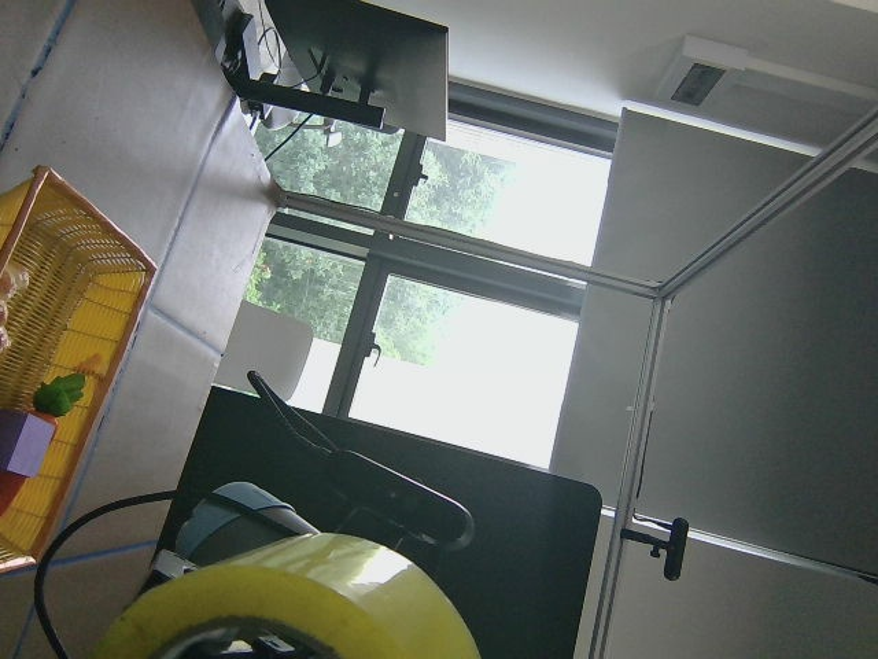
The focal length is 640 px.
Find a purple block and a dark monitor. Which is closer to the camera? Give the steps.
Purple block: at (25, 433), depth ≈ 65.6 cm
Dark monitor: at (361, 54), depth ≈ 117.3 cm
Compare the depths: 65.6 < 117.3
Answer: purple block
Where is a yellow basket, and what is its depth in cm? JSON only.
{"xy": [72, 321], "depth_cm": 80.3}
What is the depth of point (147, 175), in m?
0.909
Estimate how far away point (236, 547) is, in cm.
44.2
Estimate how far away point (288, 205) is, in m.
1.492
